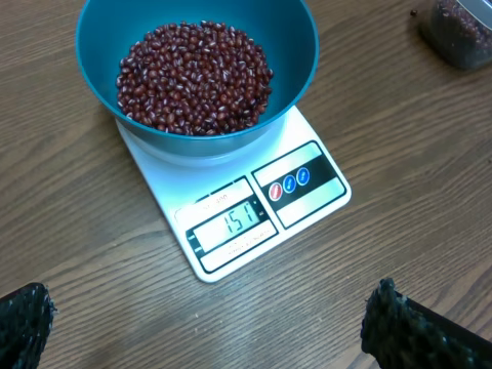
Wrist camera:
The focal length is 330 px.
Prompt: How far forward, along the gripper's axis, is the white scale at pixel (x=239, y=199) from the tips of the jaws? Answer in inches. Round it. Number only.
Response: 7

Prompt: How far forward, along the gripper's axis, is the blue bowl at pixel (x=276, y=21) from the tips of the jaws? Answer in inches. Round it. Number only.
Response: 9

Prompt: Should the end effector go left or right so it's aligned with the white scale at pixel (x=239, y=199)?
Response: right

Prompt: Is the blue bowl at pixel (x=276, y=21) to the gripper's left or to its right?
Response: right

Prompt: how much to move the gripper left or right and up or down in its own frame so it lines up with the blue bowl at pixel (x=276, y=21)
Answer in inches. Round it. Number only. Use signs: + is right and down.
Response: 2, -3

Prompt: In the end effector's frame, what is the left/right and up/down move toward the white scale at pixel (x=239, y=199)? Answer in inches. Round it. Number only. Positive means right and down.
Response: 1, 2

